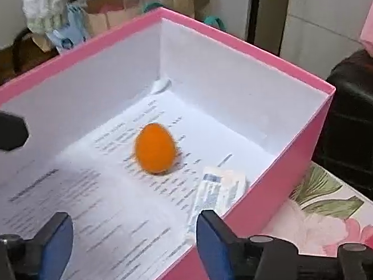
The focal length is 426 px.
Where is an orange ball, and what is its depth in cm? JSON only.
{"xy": [155, 147], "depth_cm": 39.3}
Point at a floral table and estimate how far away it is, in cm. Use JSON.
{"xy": [343, 225], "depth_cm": 36.0}
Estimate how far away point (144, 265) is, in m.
0.337
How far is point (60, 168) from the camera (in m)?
0.416
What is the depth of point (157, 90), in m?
0.496
